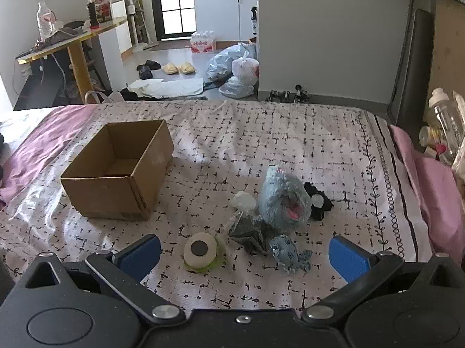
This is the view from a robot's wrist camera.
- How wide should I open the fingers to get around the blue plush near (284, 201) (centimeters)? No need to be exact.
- 8 cm
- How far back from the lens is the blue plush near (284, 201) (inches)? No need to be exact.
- 16 in
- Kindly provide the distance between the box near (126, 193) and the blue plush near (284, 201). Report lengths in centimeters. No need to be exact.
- 25 cm
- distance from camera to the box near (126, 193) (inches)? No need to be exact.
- 15 in
